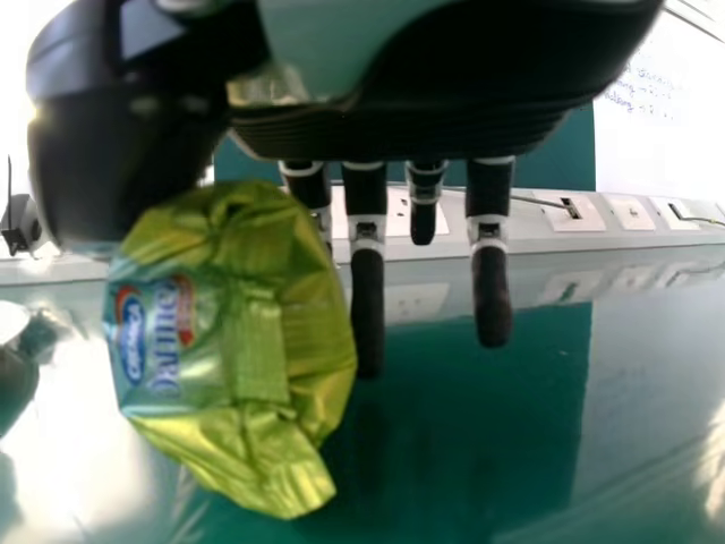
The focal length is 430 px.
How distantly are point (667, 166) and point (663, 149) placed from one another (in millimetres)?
38

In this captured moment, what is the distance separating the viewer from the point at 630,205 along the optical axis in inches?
26.81

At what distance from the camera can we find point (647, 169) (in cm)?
75.9

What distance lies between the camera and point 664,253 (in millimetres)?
598

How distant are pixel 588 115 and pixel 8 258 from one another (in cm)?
90.4

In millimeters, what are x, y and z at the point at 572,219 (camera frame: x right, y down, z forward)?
(282, -80, 612)

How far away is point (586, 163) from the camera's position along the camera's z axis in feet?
2.284

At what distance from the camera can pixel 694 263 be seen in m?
0.538

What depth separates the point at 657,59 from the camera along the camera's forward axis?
0.748 meters

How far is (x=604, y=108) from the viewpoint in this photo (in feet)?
2.335

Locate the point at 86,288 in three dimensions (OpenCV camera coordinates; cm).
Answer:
(-31.7, 1.7, 38.6)

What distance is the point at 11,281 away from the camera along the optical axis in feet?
1.258

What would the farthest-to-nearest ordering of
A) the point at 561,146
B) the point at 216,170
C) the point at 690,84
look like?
the point at 690,84
the point at 561,146
the point at 216,170

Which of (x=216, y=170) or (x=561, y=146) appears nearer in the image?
(x=216, y=170)

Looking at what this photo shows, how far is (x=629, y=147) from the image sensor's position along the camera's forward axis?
73.9 centimetres

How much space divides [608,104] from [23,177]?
97.2cm

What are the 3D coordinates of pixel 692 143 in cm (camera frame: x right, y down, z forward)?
(70.0, -29.5, 80.5)

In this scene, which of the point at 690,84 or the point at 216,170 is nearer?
the point at 216,170

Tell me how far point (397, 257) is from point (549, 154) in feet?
1.159

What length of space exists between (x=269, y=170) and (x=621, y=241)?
0.543 meters

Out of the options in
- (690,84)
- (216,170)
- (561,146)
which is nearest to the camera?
(216,170)

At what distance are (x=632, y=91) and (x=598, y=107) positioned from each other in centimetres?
12.0

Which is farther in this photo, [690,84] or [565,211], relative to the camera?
[690,84]
